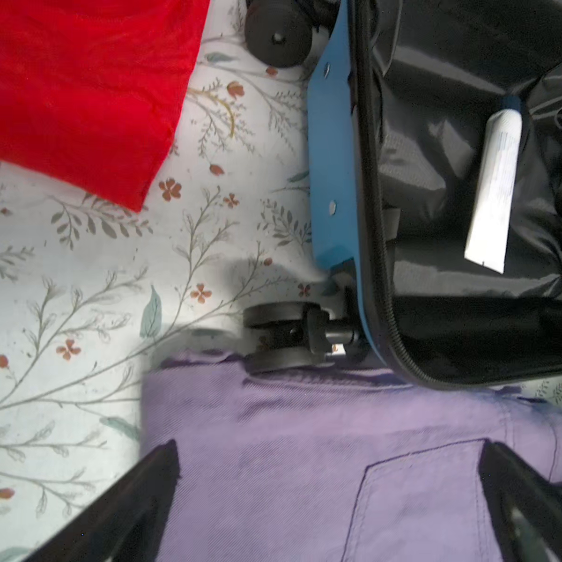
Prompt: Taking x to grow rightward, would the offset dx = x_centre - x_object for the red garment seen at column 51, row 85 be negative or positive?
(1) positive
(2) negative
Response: (1)

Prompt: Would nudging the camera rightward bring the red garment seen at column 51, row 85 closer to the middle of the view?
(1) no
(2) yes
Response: (1)

